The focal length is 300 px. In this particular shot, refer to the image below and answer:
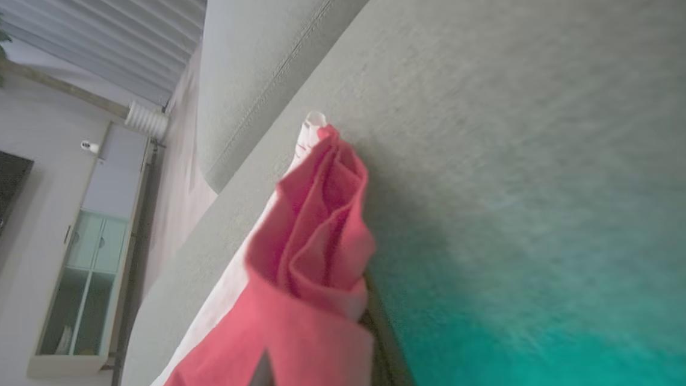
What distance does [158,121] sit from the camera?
295.9cm

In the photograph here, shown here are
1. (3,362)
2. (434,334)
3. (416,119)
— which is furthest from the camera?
(3,362)

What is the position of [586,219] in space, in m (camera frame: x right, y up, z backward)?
(0.059, -0.006, -0.073)

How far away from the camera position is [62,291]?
1626mm

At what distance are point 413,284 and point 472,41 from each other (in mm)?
94

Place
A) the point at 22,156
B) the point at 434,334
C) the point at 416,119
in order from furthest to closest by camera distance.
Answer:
the point at 22,156 > the point at 416,119 > the point at 434,334

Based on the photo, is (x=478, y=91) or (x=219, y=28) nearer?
(x=478, y=91)

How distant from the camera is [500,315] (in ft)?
0.256

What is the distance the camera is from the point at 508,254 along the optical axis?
82 mm

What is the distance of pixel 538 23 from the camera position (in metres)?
0.101

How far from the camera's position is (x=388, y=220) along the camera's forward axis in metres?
0.118

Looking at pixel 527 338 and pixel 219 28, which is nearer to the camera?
pixel 527 338

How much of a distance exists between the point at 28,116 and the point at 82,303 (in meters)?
1.814

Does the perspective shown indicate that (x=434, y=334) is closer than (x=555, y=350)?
No

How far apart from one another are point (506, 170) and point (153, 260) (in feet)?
7.672

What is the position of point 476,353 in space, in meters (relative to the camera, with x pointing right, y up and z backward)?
(0.037, -0.044, -0.079)

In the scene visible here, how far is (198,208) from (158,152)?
184.5cm

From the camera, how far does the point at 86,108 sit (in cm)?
277.0

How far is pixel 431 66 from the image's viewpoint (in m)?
0.131

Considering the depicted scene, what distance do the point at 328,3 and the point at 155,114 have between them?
3277 mm

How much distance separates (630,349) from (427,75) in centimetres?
11.1

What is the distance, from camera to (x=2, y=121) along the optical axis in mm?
2167

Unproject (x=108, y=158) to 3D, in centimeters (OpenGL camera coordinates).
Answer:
(-187.4, 28.3, -230.5)
